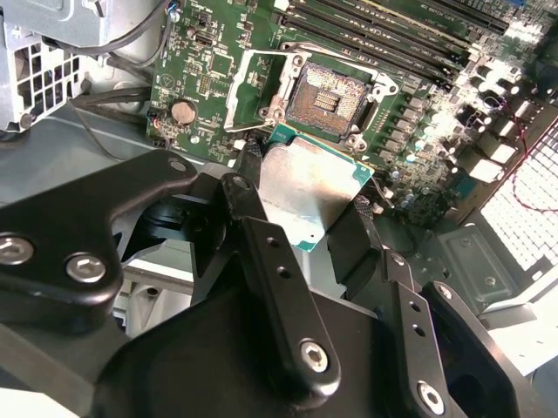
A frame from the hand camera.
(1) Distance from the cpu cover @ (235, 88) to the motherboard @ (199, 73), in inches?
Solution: It's about 1.3 inches.
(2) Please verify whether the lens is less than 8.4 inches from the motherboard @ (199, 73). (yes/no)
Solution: No.
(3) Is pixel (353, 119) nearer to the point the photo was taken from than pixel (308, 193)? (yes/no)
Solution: No.
